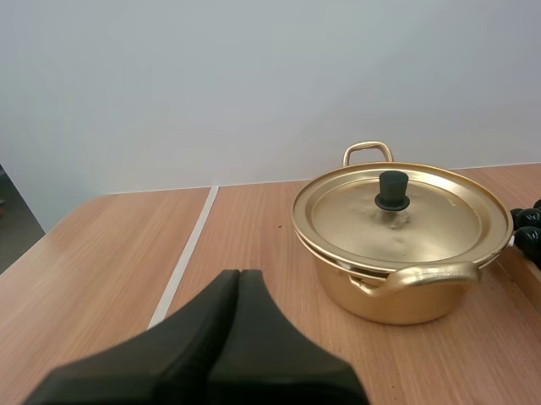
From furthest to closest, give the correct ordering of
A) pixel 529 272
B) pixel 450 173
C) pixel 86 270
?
pixel 86 270 > pixel 450 173 > pixel 529 272

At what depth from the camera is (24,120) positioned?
47.7cm

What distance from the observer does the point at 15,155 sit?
1.670ft

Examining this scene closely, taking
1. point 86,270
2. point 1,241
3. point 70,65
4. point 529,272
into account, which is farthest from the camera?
point 1,241

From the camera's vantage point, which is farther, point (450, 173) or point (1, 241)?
point (1, 241)

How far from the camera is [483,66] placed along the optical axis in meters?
0.401

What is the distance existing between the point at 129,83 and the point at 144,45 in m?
0.056

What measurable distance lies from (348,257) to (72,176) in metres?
0.486

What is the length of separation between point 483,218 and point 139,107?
1.416 ft

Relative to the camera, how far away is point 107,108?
460 mm

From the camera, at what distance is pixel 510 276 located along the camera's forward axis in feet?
0.949

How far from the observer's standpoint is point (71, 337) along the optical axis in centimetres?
28.5

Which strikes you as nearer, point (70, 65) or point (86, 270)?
point (86, 270)

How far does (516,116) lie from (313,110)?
26.7 centimetres

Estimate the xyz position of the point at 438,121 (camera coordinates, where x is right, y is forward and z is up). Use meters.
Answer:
(0.218, 0.440, 0.109)

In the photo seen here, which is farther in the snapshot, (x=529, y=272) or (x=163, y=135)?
(x=163, y=135)

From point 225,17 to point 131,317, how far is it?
13.69 inches

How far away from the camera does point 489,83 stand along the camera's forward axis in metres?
0.411

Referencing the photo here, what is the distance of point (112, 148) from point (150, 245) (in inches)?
7.57

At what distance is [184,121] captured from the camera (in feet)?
1.519

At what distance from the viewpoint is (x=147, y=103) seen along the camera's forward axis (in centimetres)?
45.3

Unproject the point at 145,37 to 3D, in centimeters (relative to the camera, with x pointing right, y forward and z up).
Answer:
(-16.4, 40.8, 20.6)

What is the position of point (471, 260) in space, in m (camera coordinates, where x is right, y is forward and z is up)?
(0.124, 0.208, -0.038)
